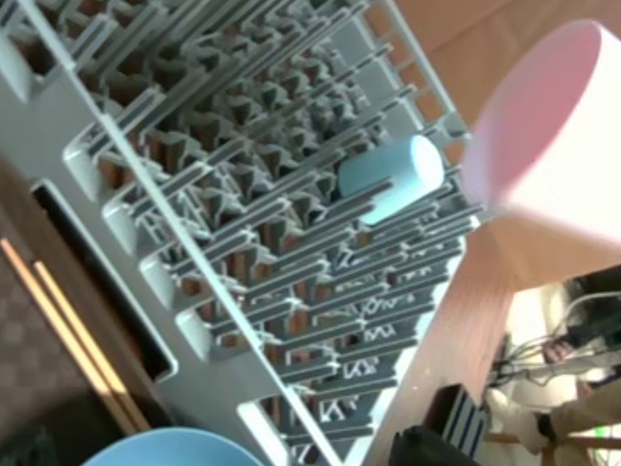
pixel (407, 458) camera depth	3.7 inches
pixel (169, 382) / pixel (280, 67) distance	15.1 inches
greater camera distance (pixel (280, 67), pixel (292, 269))	Pixel (280, 67)
pixel (400, 408) depth estimate	23.4 inches
range to pixel (169, 382)	14.4 inches
